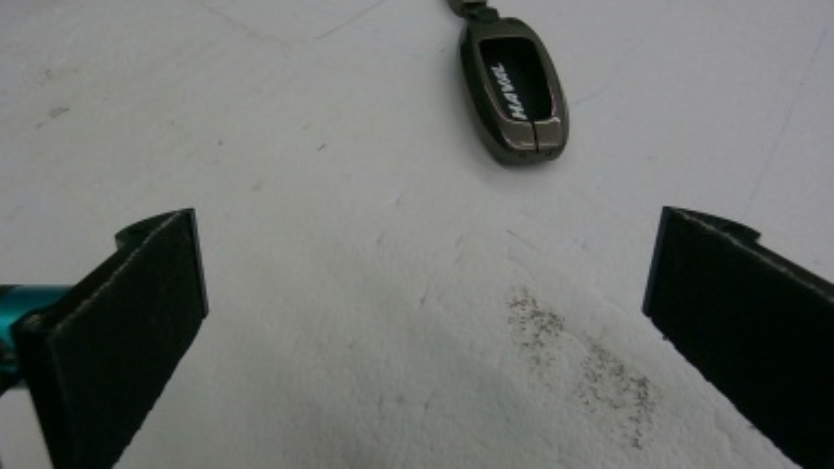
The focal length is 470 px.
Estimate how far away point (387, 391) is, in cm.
13.9
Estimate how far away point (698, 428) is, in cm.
13.1
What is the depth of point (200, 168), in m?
0.19
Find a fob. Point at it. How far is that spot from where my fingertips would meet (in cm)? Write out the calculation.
Where the fingertips would meet: at (410, 235), depth ≈ 11.2 cm
Fob: at (509, 72), depth ≈ 20.5 cm
Forward = object depth - fingertip depth = 20.5 - 11.2 = 9.3 cm
Right of the fingertips ≈ 5.0 cm
Down from the fingertips ≈ -6.5 cm
Total distance = √(forward² + right² + down²) = √(9.3² + 5.0² + (-6.5)²) = 12.4 cm
